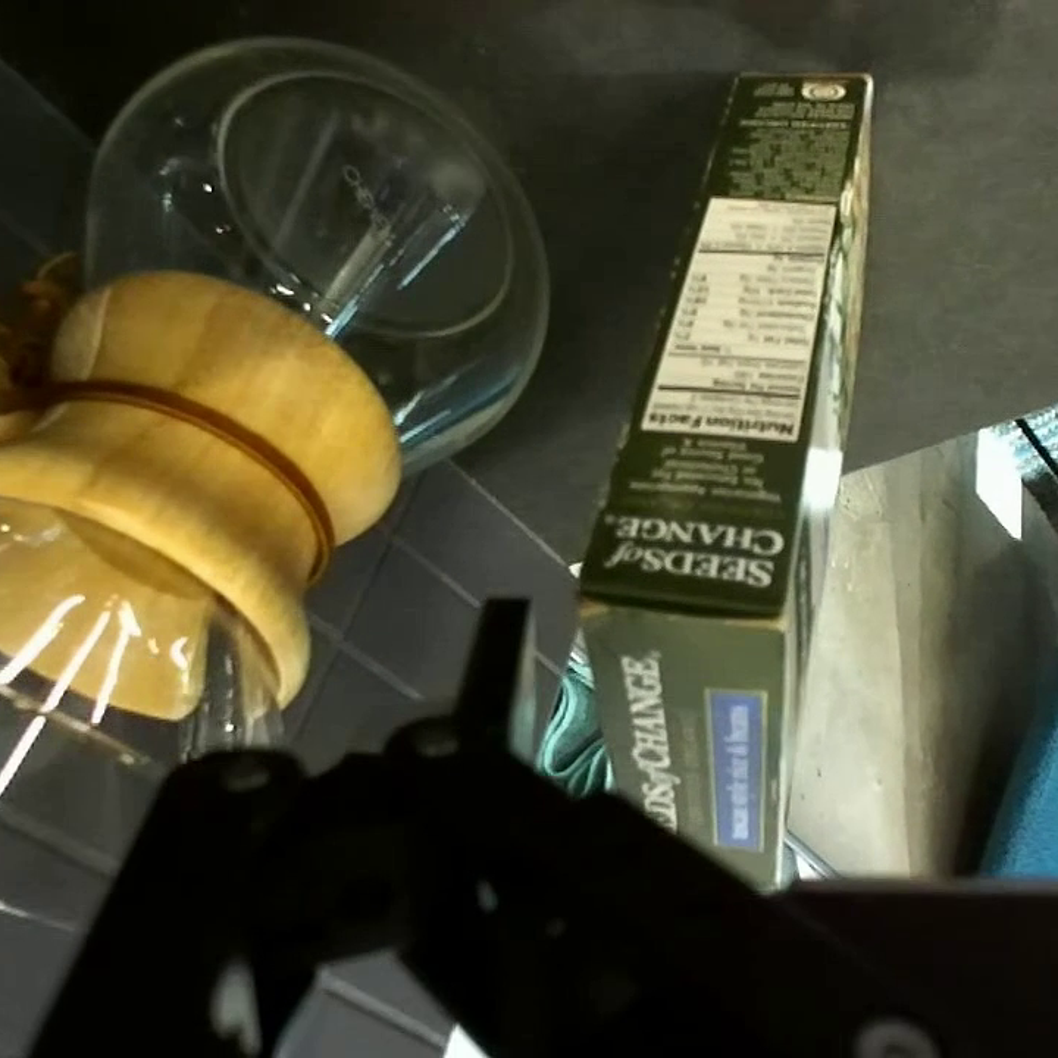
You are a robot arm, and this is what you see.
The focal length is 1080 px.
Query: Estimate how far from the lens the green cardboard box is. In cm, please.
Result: 17.5 cm.
